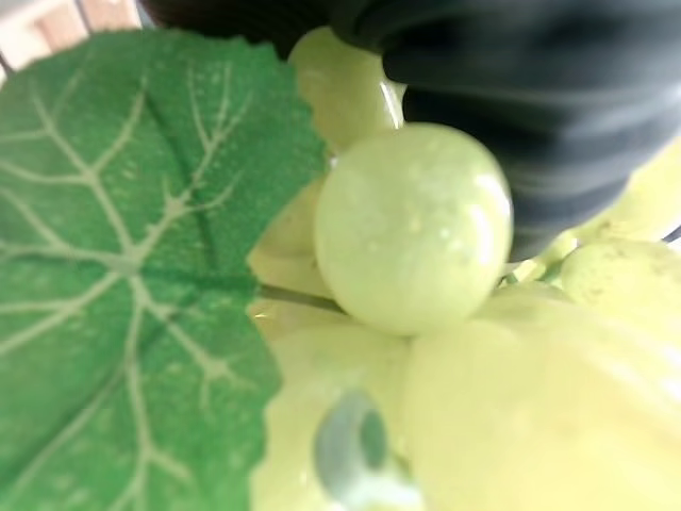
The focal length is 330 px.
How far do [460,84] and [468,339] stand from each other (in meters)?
0.050

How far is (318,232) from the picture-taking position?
63mm

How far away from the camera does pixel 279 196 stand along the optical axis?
0.203 ft

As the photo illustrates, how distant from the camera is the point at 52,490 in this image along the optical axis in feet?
0.104

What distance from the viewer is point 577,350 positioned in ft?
0.225

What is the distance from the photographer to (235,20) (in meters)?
0.101

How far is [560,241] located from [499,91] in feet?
0.234

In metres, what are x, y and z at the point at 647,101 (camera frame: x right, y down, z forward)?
(0.058, -0.033, 0.064)

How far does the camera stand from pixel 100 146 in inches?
1.76

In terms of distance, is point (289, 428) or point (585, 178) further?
point (585, 178)

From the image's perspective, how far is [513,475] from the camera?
5.5cm

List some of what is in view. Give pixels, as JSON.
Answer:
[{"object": "green leaf", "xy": [116, 265]}]

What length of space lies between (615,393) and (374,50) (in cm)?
8.6

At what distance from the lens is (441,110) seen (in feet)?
0.237

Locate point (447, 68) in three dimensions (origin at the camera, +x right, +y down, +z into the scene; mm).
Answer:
(19, -39, 64)

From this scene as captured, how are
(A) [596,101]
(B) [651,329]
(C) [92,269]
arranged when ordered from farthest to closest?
(B) [651,329]
(A) [596,101]
(C) [92,269]

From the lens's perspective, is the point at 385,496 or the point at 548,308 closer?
the point at 385,496

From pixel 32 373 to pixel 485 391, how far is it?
0.066 m
